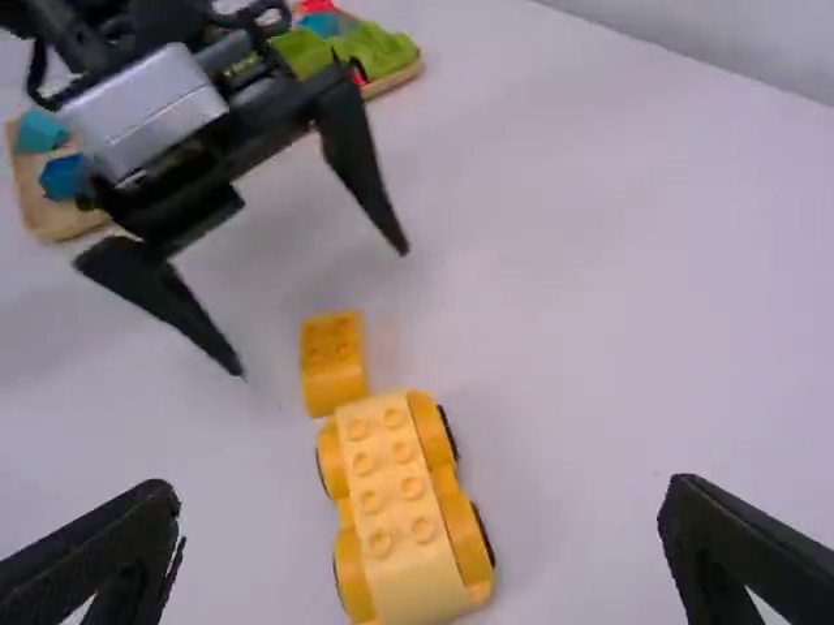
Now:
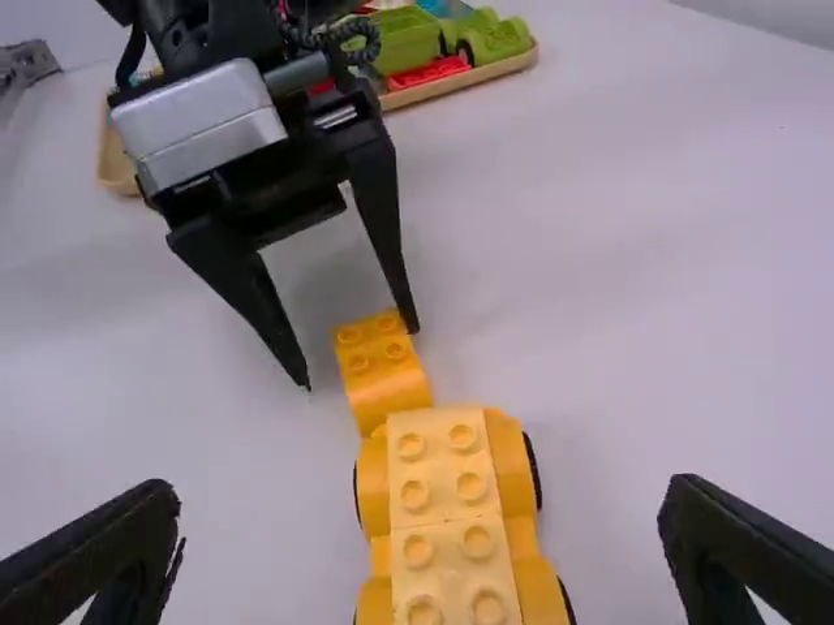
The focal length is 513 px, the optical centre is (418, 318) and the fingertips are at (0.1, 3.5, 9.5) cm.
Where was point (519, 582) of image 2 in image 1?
[442, 508]
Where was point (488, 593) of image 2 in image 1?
[421, 519]
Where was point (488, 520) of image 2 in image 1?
[416, 472]
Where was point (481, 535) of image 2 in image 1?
[412, 482]
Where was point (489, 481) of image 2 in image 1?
[414, 445]
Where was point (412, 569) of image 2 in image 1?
[368, 514]
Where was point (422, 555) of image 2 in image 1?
[374, 503]
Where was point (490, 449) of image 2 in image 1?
[414, 423]
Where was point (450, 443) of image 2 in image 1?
[384, 422]
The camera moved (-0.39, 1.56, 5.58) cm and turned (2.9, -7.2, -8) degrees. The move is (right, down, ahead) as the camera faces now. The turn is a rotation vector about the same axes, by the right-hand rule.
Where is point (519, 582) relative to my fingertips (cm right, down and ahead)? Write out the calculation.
Same point in image 1: (442, 508)
Lens distortion: small
Corrected for the turn = (442, 508) rotated by (-2.9, 7.2, 8) degrees = (479, 546)
Shift in x = 479 - 519 = -40 px
Pixels from centre = 479 - 418 = 61 px
Depth = (focal length · move right - pixels from centre · move ahead) / shift = (513 · (-0.39) - 61 · 5.58) / (-40) = (-200.07 - 340.38) / (-40) = -540.45 / (-40) = 13.5 cm
Right of the camera = (x - centre x) · depth / focal length = (519 - 418) · 13.5 / 513 = 2.7 cm
Down from the camera = (y - centre y) · depth / focal length = (582 - 318) · 13.5 / 513 = 6.9 cm
Offset = (right, down, depth) - fingertips = (2.7, 6.9, 13.5) - (0.1, 3.5, 9.5) = (2.6, 3.4, 4.0) cm
Between the fingers? no
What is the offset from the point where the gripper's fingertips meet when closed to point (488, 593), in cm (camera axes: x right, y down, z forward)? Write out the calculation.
Same point in image 1: (421, 519)
Lens distortion: small
Corrected for the turn = (421, 519) rotated by (-2.9, 7.2, 8) degrees = (456, 554)
Shift in y = 554 - 593 = -39 px
Pixels from centre = 554 - 318 = 236 px
Depth = (focal length · move down - pixels from centre · move ahead) / shift = (513 · 1.56 - 236 · 5.58) / (-39) = (800.28 - 1316.88) / (-39) = -516.6 / (-39) = 13.2 cm
Right of the camera = (x - centre x) · depth / focal length = (488 - 418) · 13.2 / 513 = 1.8 cm
Down from the camera = (y - centre y) · depth / focal length = (593 - 318) · 13.2 / 513 = 7.1 cm
Offset = (right, down, depth) - fingertips = (1.8, 7.1, 13.2) - (0.1, 3.5, 9.5) = (1.7, 3.6, 3.7) cm
Between the fingers? no
